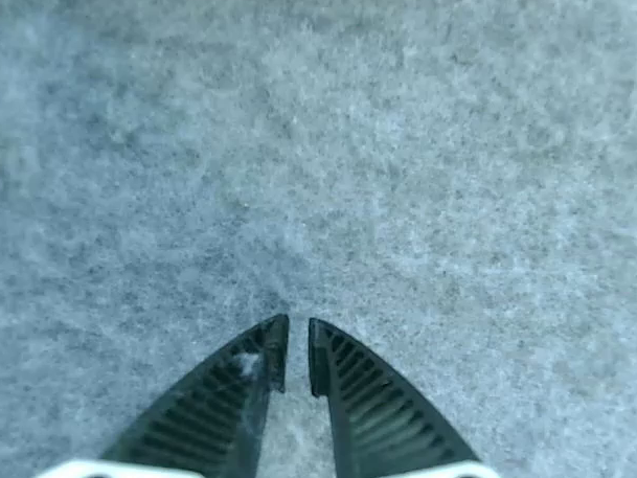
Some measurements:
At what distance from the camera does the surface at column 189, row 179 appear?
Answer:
Around 136 mm.
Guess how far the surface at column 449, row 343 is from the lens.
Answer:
Around 136 mm.
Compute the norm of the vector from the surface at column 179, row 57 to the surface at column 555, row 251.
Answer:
Around 127 mm.
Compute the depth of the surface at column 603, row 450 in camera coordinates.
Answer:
Around 136 mm.
